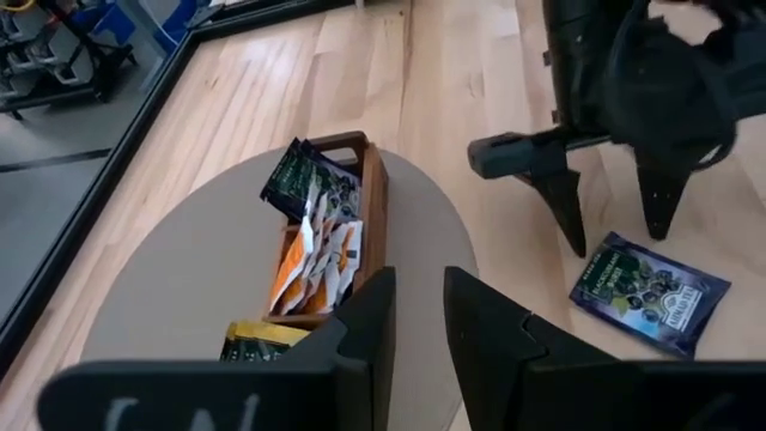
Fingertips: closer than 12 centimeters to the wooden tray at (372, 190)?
no

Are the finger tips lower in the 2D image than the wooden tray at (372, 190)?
yes

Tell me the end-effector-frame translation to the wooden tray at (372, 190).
2.2 centimeters to the left, 3.4 centimeters down, 21.7 centimeters forward

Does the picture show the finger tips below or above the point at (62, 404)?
above

